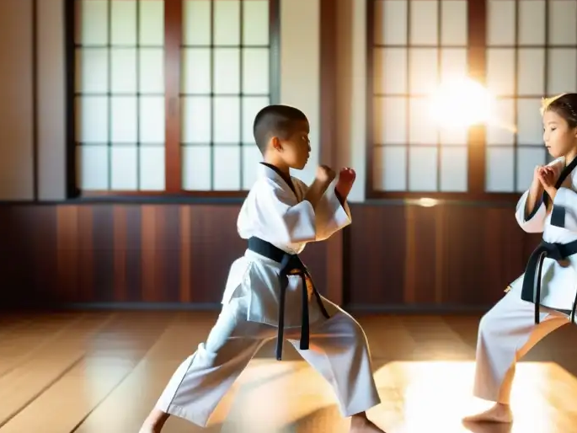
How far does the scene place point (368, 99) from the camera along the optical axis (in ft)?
22.0

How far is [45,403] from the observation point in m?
3.99

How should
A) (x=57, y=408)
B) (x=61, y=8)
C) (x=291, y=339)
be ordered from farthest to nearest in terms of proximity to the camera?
(x=61, y=8)
(x=57, y=408)
(x=291, y=339)

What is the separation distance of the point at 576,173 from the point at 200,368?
1326mm

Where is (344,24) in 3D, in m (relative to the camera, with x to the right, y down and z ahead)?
(0.35, -1.19, 6.70)

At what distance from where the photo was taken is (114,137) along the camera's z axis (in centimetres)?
685

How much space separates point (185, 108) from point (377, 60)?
124 cm

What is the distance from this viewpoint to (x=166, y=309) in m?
6.68

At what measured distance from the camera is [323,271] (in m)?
6.71

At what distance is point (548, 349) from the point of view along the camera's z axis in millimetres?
5179

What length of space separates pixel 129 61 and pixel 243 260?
3.76 metres

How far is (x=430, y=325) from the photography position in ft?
20.0

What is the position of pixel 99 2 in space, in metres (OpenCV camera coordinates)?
(-1.17, -1.32, 6.78)

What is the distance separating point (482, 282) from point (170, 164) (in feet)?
6.83

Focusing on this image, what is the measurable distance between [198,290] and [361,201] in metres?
1.16

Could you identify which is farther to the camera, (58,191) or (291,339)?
(58,191)

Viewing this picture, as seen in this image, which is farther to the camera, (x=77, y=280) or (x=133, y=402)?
(x=77, y=280)

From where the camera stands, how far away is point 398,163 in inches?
268

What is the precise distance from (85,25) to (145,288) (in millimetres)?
1678

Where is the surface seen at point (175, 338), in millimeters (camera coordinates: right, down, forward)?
(-582, 628, 5582)

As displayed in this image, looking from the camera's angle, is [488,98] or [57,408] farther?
[488,98]

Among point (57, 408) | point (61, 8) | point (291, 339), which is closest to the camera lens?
point (291, 339)

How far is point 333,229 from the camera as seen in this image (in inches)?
126
